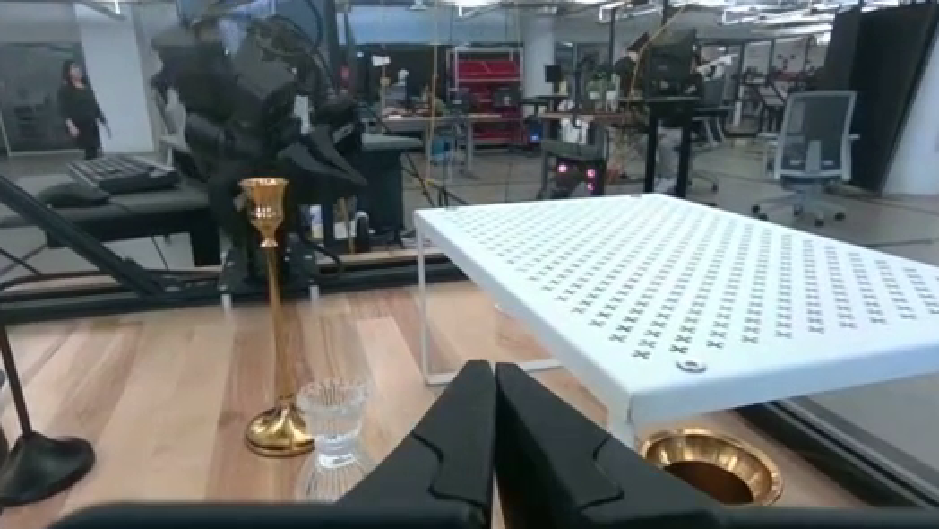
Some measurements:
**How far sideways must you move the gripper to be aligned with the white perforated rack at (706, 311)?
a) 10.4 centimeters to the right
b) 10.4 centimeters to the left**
a

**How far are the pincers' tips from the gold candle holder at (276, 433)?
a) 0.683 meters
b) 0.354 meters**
b

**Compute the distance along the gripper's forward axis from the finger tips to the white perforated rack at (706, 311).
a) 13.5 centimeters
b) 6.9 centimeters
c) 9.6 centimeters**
a

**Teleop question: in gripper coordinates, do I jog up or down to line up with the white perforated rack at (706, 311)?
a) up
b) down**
b

